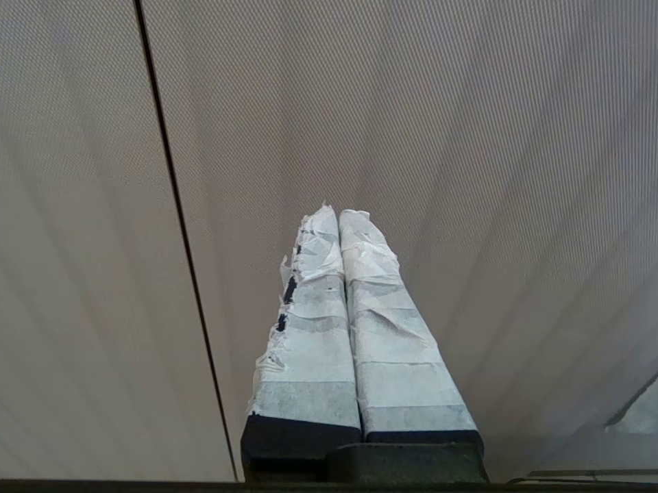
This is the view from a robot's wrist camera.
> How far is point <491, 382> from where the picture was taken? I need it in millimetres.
458 mm.
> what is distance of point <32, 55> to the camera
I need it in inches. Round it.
8 in.
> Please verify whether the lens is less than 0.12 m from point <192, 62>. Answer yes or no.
No.
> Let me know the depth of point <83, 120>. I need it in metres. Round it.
0.22 m.
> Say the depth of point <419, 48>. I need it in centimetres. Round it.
22 cm.
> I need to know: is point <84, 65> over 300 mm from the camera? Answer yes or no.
No.
